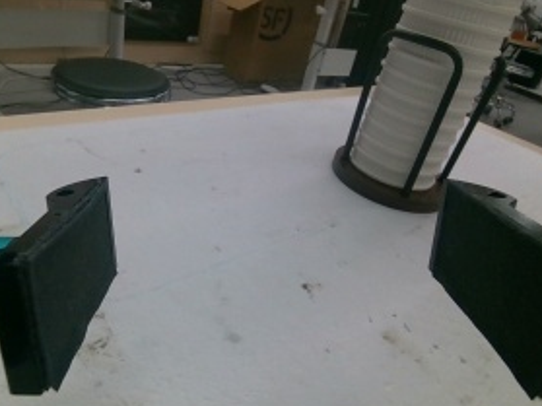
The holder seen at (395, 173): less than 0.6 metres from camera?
Yes
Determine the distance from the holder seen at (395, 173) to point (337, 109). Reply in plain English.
The holder seen at (395, 173) and point (337, 109) are 0.218 metres apart.
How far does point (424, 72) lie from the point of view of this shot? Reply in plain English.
The estimated depth of point (424, 72) from the camera is 0.317 metres.
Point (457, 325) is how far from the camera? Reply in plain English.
Point (457, 325) has a depth from the camera of 0.251 metres.
